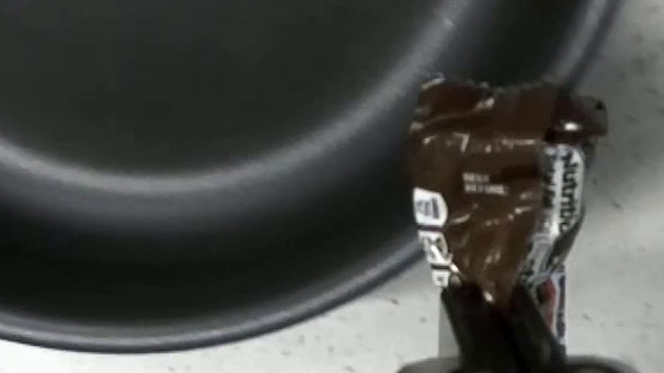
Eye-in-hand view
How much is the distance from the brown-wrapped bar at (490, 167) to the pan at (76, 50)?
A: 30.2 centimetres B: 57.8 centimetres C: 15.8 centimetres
C
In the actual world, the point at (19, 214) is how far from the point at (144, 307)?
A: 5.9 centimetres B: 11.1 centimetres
A
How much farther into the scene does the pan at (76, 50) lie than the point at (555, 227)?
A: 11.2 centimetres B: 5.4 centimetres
A
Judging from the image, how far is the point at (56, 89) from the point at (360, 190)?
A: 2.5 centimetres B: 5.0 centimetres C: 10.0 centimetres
C
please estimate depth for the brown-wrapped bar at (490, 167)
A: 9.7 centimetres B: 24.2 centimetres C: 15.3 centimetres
C
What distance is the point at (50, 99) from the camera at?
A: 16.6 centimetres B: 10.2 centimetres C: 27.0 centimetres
C
